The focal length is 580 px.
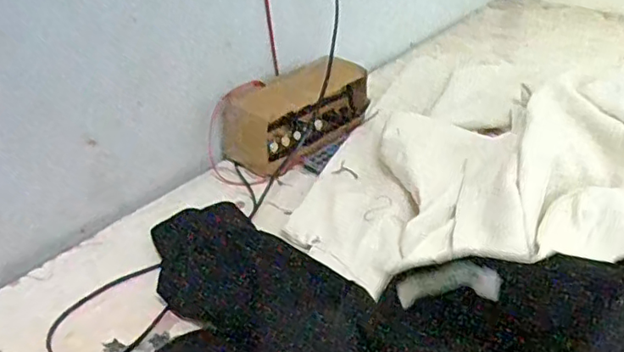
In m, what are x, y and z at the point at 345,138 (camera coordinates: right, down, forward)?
(0.040, -0.044, 0.688)

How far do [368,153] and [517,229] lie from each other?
221 millimetres

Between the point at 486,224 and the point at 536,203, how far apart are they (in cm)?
4.7

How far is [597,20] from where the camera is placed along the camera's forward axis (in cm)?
103.5

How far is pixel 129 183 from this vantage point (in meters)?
0.60

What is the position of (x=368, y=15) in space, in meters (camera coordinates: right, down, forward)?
(0.080, -0.227, 0.821)

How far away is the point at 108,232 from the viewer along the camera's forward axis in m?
0.57

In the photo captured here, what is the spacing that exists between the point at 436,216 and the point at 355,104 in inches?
9.41

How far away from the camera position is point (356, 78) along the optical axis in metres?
0.71

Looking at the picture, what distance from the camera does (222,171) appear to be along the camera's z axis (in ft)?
2.14

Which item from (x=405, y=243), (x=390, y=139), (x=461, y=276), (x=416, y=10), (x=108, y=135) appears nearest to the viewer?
(x=461, y=276)

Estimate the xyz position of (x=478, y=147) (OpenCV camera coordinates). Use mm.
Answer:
(172, -30, 597)

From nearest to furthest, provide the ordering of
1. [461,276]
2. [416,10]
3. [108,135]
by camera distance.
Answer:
1. [461,276]
2. [108,135]
3. [416,10]

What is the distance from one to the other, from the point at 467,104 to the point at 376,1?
22.8cm

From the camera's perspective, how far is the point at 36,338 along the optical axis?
45.9cm

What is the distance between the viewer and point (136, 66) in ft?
1.84

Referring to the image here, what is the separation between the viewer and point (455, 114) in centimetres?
67.3

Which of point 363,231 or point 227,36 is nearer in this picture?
point 363,231

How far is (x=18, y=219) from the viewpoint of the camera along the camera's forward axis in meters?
0.52

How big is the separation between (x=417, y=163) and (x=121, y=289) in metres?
0.30

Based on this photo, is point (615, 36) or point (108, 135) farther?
point (615, 36)

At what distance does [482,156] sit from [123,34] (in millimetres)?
365

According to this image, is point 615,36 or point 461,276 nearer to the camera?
point 461,276
